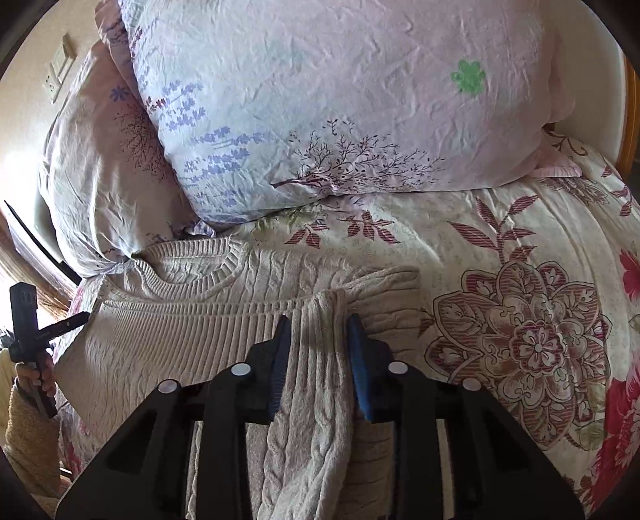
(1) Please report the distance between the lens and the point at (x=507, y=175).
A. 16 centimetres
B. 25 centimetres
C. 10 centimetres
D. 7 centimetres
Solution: A
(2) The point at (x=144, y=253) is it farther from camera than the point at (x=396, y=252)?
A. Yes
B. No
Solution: A
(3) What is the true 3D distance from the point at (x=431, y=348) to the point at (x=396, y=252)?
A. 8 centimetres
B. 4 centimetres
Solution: A
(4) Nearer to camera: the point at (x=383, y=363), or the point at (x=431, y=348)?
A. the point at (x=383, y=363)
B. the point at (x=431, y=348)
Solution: A
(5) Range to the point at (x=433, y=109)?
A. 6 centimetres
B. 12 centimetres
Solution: B
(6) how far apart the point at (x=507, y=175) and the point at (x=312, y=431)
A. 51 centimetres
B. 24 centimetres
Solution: B
